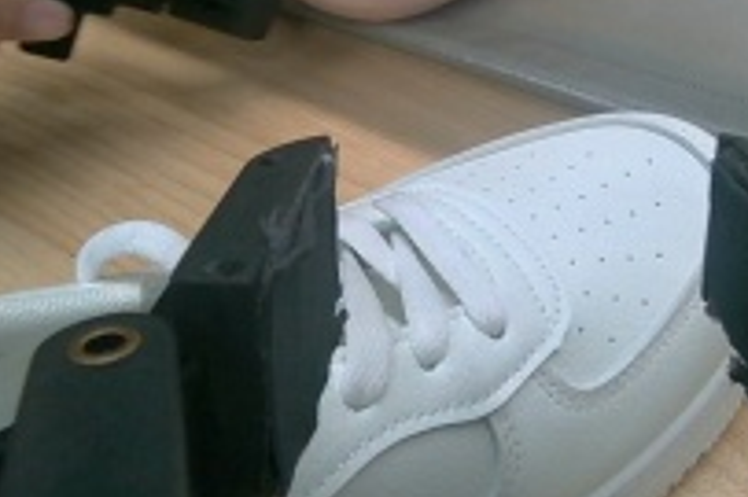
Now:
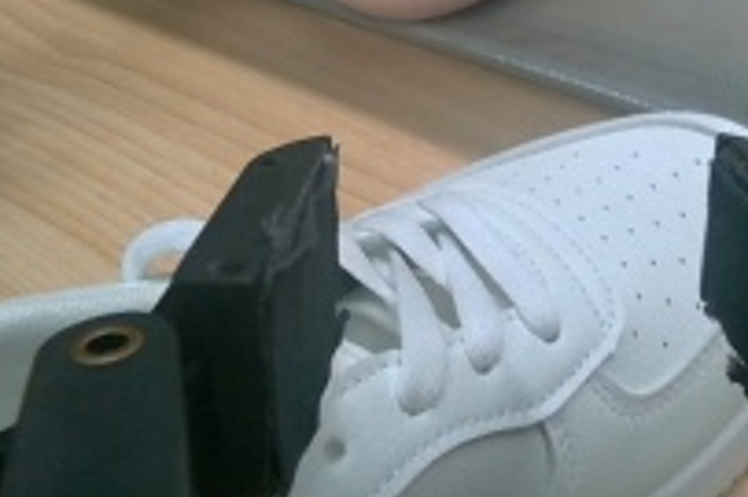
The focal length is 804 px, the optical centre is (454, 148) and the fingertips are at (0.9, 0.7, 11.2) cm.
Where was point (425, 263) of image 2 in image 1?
[377, 262]
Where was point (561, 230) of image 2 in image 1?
[512, 228]
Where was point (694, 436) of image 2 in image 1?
[643, 428]
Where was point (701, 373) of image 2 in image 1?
[648, 368]
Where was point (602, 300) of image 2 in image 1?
[549, 297]
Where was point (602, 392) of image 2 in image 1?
[547, 386]
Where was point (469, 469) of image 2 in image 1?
[412, 463]
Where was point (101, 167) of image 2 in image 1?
[72, 170]
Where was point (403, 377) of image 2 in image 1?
[348, 373]
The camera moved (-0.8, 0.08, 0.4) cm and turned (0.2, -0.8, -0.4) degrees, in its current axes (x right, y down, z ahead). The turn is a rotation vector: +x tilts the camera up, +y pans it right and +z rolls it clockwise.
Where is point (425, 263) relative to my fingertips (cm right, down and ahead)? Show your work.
Match in image 1: (377, 262)
Lens distortion: small
With the camera's turn undone = (377, 262) rotated by (-0.2, 0.8, 0.4) degrees = (387, 264)
Shift in x = 387 - 425 = -38 px
Pixels from centre = 387 - 454 = -67 px
Depth = (focal length · move right - pixels from centre · move ahead) / shift = (804 · (-0.8) - (-67) · 0.4) / (-38) = (-643.2 - (-26.8)) / (-38) = -616.4 / (-38) = 16.2 cm
Right of the camera = (x - centre x) · depth / focal length = (425 - 454) · 16.2 / 804 = -0.6 cm
Down from the camera = (y - centre y) · depth / focal length = (263 - 148) · 16.2 / 804 = 2.3 cm
From the fingertips = (right, down, depth) - fingertips = (-0.6, 2.3, 16.2) - (0.9, 0.7, 11.2) = (-1.5, 1.6, 5.0) cm
Would closing now pinch that exact spot? no
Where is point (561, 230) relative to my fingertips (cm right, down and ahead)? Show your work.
Match in image 1: (512, 228)
Lens distortion: small
With the camera's turn undone = (512, 228) rotated by (-0.2, 0.8, 0.4) degrees = (523, 231)
Shift in x = 523 - 561 = -38 px
Pixels from centre = 523 - 454 = 69 px
Depth = (focal length · move right - pixels from centre · move ahead) / shift = (804 · (-0.8) - 69 · 0.4) / (-38) = (-643.2 - 27.6) / (-38) = -670.8 / (-38) = 17.7 cm
Right of the camera = (x - centre x) · depth / focal length = (561 - 454) · 17.7 / 804 = 2.4 cm
Down from the camera = (y - centre y) · depth / focal length = (230 - 148) · 17.7 / 804 = 1.8 cm
From the fingertips = (right, down, depth) - fingertips = (2.4, 1.8, 17.7) - (0.9, 0.7, 11.2) = (1.5, 1.1, 6.5) cm
Would closing now pinch that exact spot? no
